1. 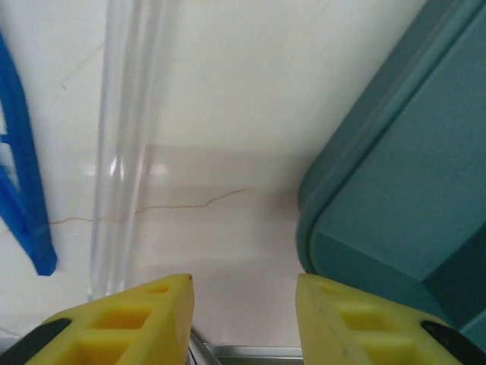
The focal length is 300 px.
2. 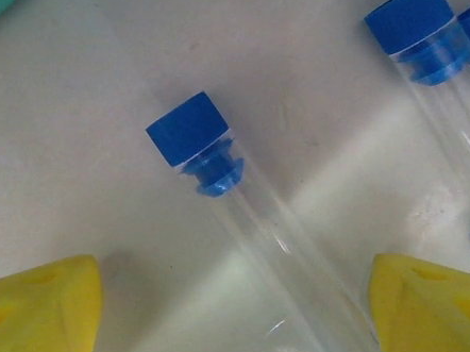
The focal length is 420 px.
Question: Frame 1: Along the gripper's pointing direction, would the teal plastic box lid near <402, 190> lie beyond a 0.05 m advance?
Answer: No.

